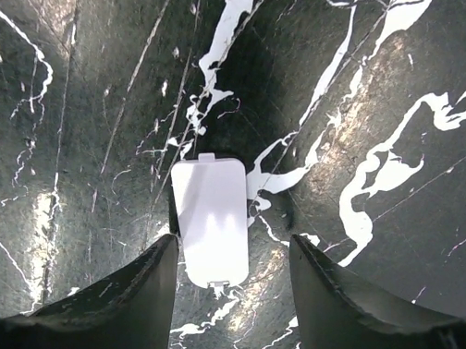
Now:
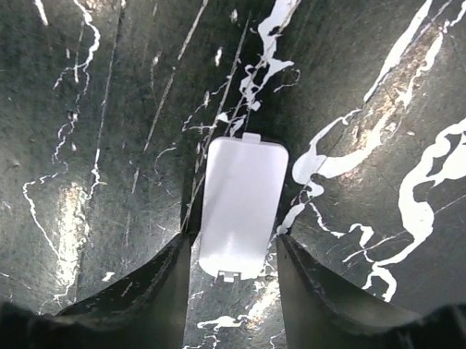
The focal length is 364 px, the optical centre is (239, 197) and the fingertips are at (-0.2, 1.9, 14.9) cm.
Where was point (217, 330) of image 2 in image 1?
[183, 337]
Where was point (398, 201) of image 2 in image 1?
[339, 212]
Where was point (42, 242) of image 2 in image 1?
[6, 261]
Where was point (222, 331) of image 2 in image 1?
[187, 339]
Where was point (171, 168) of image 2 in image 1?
[128, 188]
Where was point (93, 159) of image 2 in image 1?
[53, 182]
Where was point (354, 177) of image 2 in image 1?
[297, 192]
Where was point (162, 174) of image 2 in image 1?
[119, 194]
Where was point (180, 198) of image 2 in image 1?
[138, 216]
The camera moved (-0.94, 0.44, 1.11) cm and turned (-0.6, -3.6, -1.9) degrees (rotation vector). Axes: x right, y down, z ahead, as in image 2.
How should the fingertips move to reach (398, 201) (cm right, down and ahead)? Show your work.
Match in image 1: (339, 212)
Lens distortion: small
Corrected for the turn = (339, 212) rotated by (0.6, 3.6, 1.9) degrees = (364, 212)
Parallax in x = 364 − 398 = -34 px
Pixels from centre = 364 − 239 = 125 px
Depth = (focal length × move right − pixels from centre × move ahead) / parallax = (364 × (-0.94) − 125 × 1.11) / (-34) = (-342.16 − 138.75) / (-34) = -480.91 / (-34) = 14.1 cm
Right of the camera = (x − centre x) × depth / focal length = (398 − 239) × 14.1 / 364 = 6.2 cm
Down from the camera = (y − centre y) × depth / focal length = (201 − 197) × 14.1 / 364 = 0.2 cm
Offset = (right, down, depth) − fingertips = (6.2, 0.2, 14.1) − (-0.2, 1.9, 14.9) = (6.4, -1.7, -0.8) cm
Would closing now pinch that exact spot? no
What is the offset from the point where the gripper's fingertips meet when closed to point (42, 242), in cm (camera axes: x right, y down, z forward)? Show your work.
Match in image 1: (6, 261)
Lens distortion: small
Corrected for the turn = (6, 261) rotated by (0.6, 3.6, 1.9) degrees = (36, 248)
Parallax in x = 36 − 42 = -6 px, too small to triangulate
Depth ≈ 15.7 cm
Right of the camera = (x − centre x) × depth / focal length = (42 − 239) × 15.7 / 364 = -8.5 cm
Down from the camera = (y − centre y) × depth / focal length = (242 − 197) × 15.7 / 364 = 1.9 cm
Offset = (right, down, depth) − fingertips = (-8.5, 1.9, 15.7) − (-0.2, 1.9, 14.9) = (-8.3, 0.0, 0.8) cm
Would closing now pinch that exact spot? no
